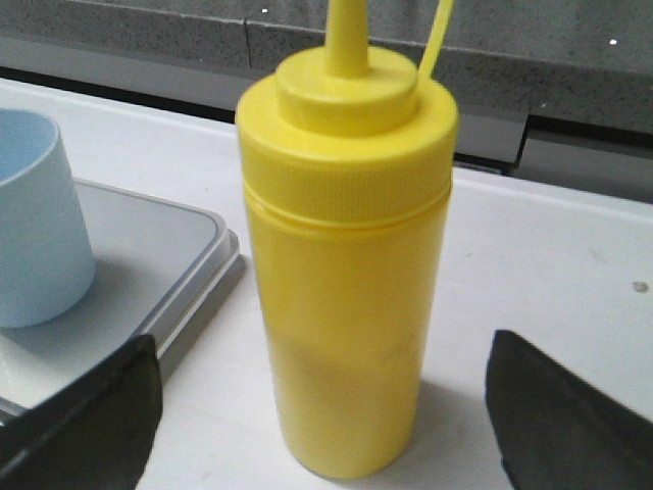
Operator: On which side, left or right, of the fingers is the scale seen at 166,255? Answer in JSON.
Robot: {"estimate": "left"}
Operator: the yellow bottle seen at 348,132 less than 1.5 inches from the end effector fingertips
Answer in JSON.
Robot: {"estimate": false}
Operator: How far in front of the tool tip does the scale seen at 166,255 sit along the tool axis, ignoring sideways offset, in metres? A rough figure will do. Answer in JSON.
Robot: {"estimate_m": 0.16}
